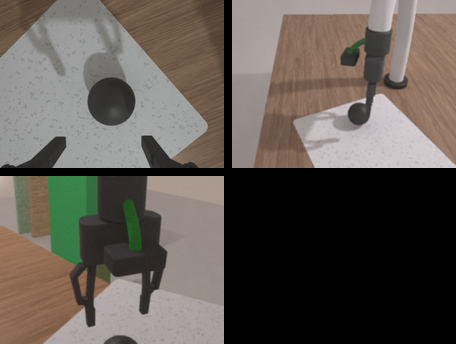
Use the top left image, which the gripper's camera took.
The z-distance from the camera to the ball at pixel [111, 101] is 5.5 in.
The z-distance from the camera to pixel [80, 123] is 8.4 in.
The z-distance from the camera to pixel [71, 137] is 8.5 in.
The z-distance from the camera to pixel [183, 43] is 7.7 in.
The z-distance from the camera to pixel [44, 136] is 8.6 in.
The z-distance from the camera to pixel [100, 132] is 8.4 in.
